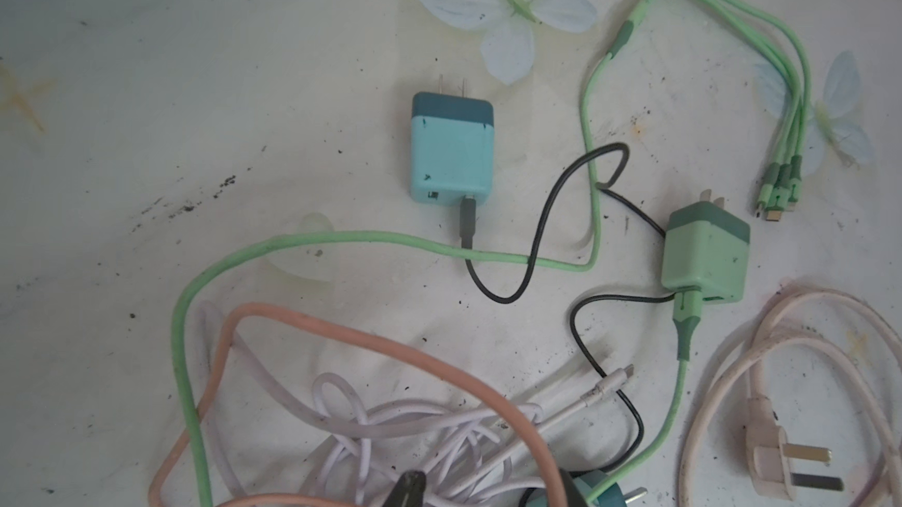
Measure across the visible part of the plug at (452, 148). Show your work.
Real size: about 3.9 cm
Opposite edges: (411, 147), (492, 149)
Size in pixels = sqrt((492 - 411)^2 + (149 - 147)^2) = 81 px
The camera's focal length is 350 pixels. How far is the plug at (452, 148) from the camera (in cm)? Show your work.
Distance = focal length * real size / size in pixels = 350 * 3.9 / 81 = 16.9 cm
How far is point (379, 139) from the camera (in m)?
0.189
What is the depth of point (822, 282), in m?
0.244
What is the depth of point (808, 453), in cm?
18.8
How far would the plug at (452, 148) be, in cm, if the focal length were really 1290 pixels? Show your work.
Distance = focal length * real size / size in pixels = 1290 * 3.9 / 81 = 62.1 cm
